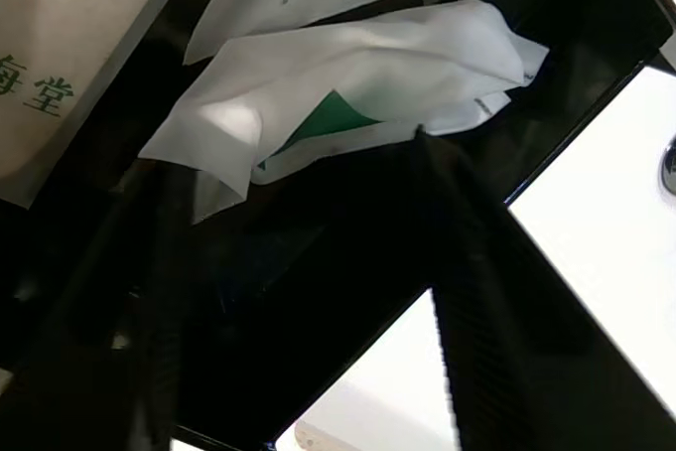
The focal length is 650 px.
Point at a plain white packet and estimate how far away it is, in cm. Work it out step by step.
Location: (416, 68)
Endpoints: (317, 26), (358, 148)
Apparent size = sqrt((358 - 317)^2 + (148 - 26)^2) = 129 px
True size ≈ 2.8 cm
Depth = focal length * true size / apparent size = 650 * 2.8 / 129 = 14.1 cm
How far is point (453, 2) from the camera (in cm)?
13.7
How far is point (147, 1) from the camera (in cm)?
13.3
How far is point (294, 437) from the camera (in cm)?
23.1
